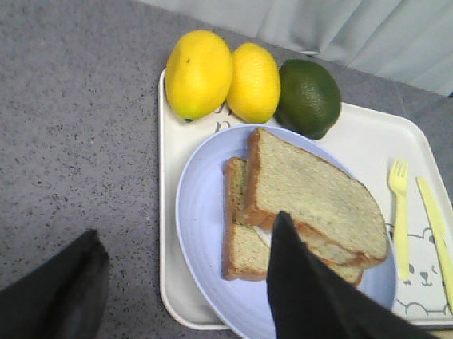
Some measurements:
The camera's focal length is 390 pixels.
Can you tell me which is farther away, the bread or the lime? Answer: The lime
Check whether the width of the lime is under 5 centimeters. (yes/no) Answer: No
